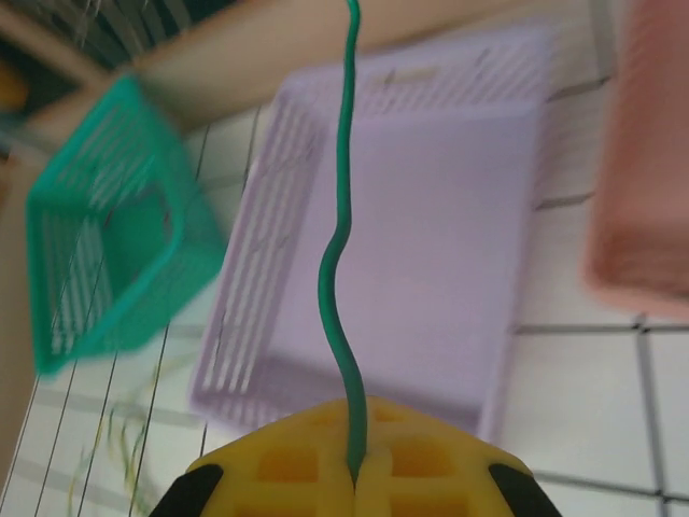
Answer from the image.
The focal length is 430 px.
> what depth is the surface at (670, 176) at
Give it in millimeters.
293mm
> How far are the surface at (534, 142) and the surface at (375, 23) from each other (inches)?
9.2in
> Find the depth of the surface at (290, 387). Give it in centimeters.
41.2cm
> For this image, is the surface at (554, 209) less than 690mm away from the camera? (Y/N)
Y
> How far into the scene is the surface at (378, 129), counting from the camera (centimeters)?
44.9cm
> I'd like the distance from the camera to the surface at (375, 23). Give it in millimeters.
460mm
